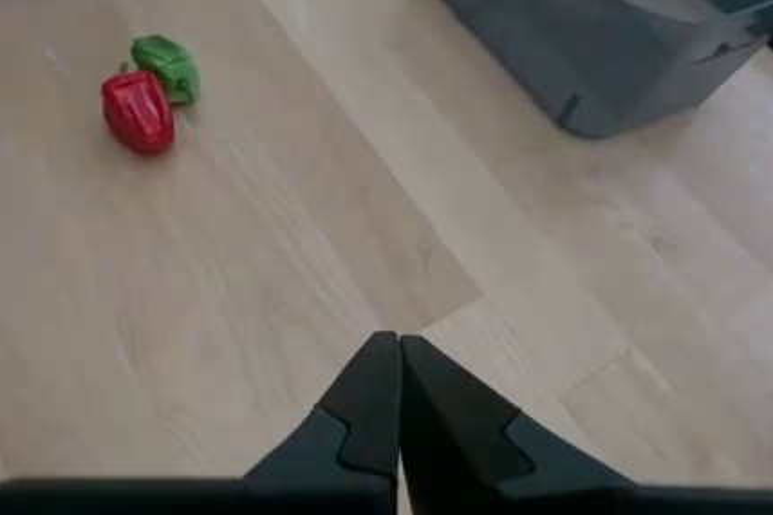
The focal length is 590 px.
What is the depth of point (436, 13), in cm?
35.4
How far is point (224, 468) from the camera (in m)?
0.200
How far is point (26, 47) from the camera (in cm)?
29.1
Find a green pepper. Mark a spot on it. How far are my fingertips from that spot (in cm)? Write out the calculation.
Where the fingertips would meet: pixel (405, 353), depth ≈ 10.9 cm
Green pepper: pixel (161, 58), depth ≈ 26.9 cm
Ahead = object depth - fingertip depth = 26.9 - 10.9 = 16.0 cm
Right of the fingertips ≈ -9.7 cm
Down from the fingertips ≈ -10.9 cm
Distance = sqrt(ahead^2 + right^2 + down^2) = sqrt(16.0^2 + (-9.7)^2 + (-10.9)^2) = 21.7 cm
